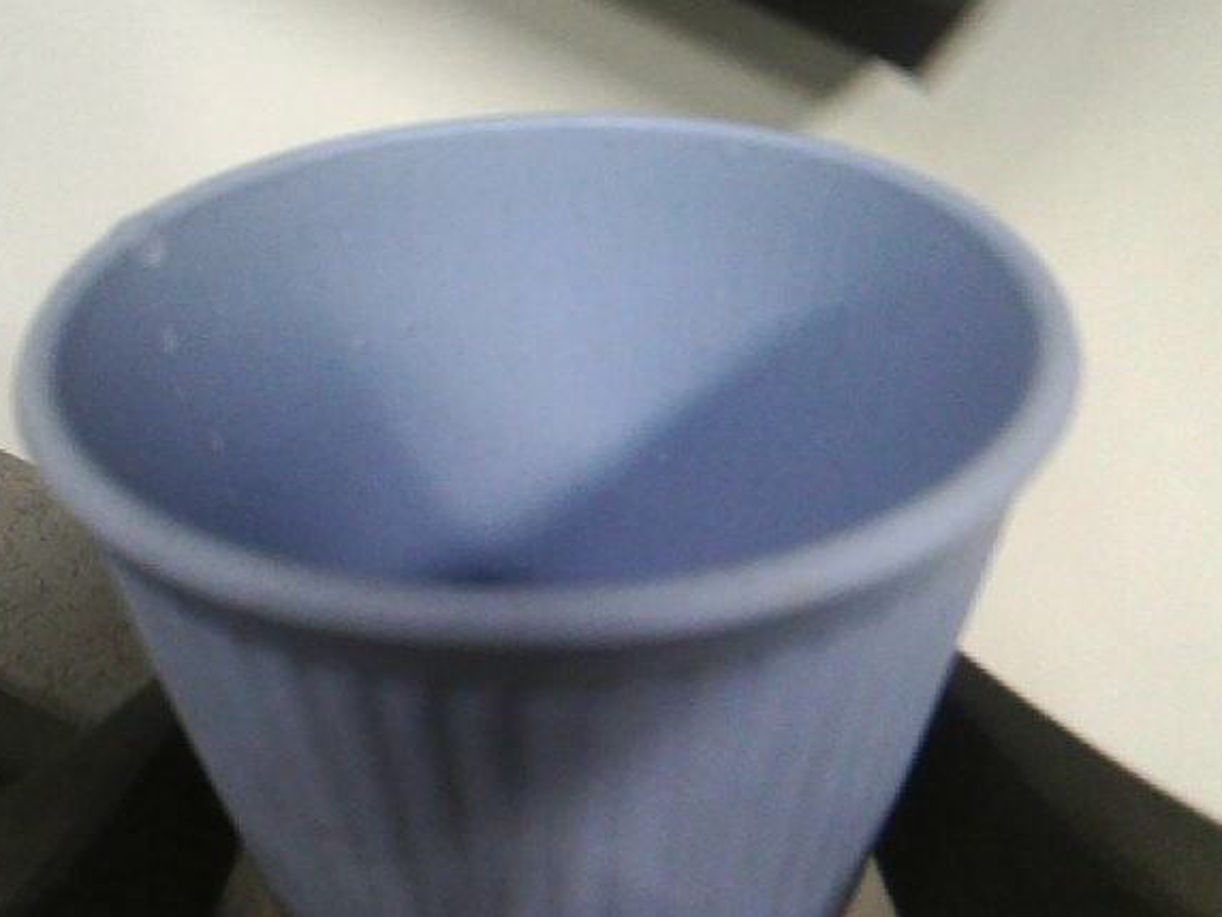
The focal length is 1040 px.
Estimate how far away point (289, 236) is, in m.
0.109
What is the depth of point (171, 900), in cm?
9.1
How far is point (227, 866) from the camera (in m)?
0.102
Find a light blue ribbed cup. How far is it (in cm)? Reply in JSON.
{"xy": [541, 473], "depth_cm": 13.5}
